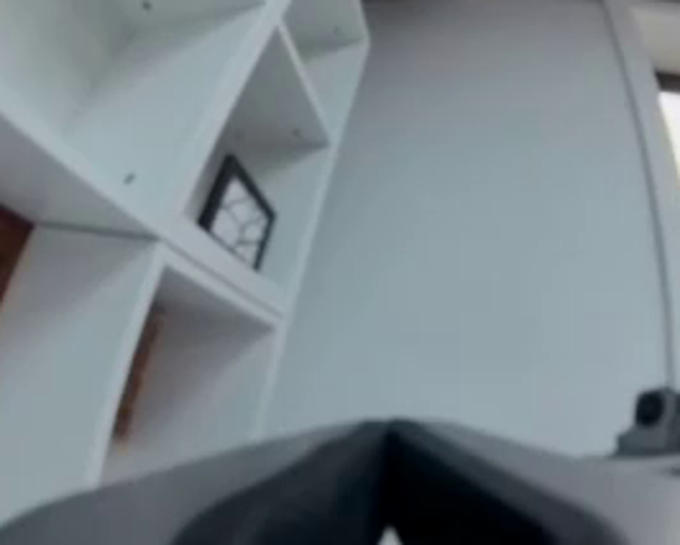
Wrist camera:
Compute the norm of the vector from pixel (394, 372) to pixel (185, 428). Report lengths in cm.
45.4 centimeters
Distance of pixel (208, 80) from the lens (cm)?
38.2 centimeters
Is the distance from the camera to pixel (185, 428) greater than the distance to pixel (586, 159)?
no
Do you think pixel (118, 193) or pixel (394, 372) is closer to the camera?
pixel (118, 193)
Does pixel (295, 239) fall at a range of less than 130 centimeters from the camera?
yes
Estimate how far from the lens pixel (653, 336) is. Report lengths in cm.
70.6 centimeters
